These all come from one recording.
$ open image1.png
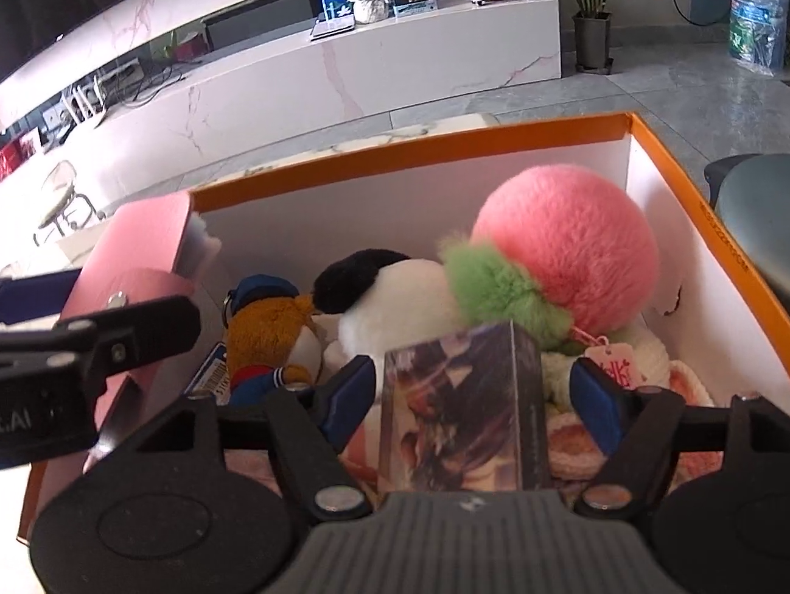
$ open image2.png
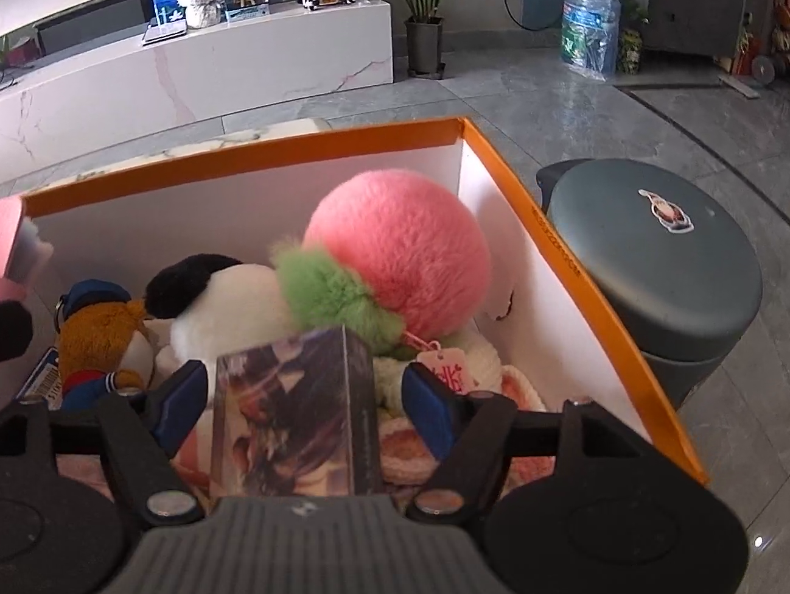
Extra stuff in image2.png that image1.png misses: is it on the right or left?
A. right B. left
A. right
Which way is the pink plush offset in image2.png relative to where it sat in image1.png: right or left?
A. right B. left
B. left
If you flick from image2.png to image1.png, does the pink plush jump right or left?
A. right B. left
A. right
